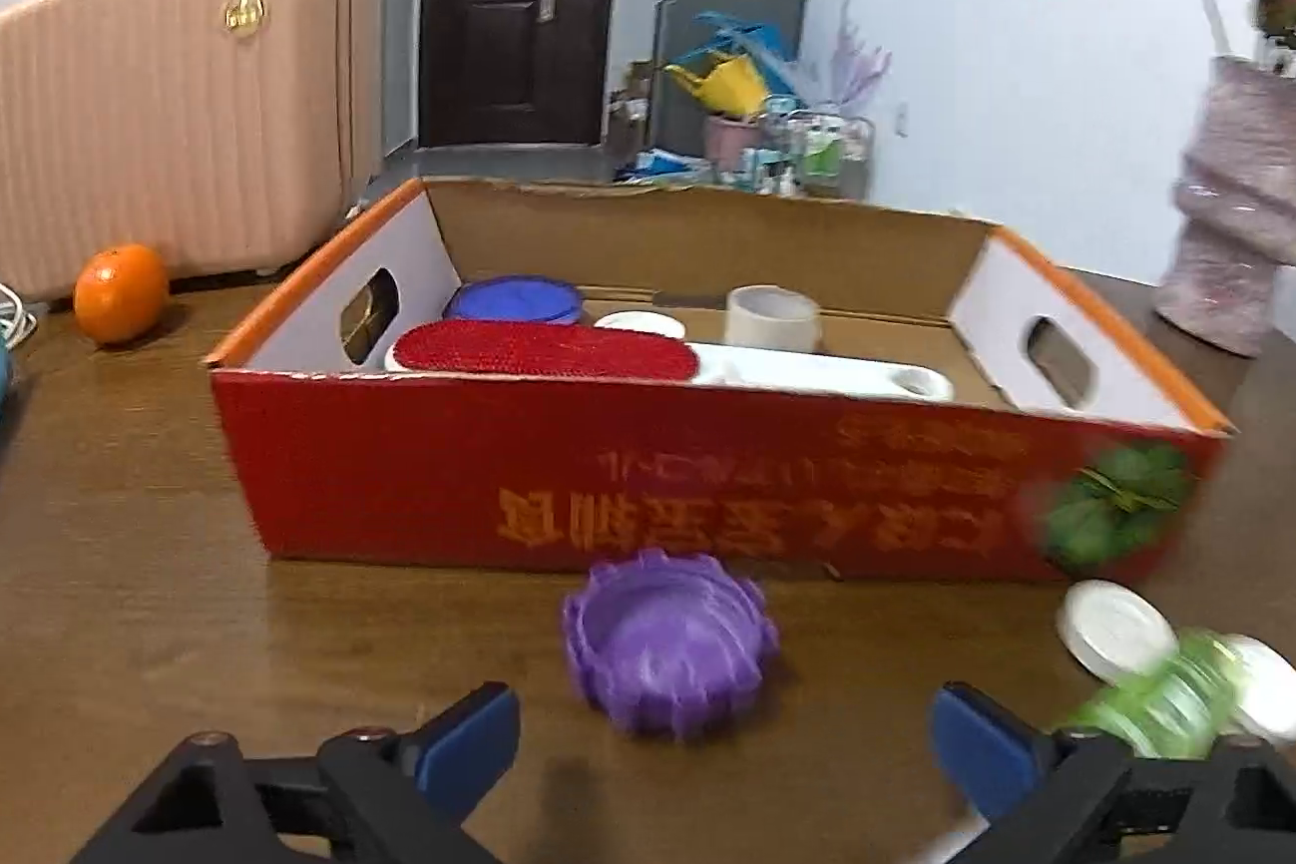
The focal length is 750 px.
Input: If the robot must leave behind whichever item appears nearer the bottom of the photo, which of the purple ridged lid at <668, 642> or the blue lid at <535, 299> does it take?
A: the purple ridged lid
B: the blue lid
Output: B
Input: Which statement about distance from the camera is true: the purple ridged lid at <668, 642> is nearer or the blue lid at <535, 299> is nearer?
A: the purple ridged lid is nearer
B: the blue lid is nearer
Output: A
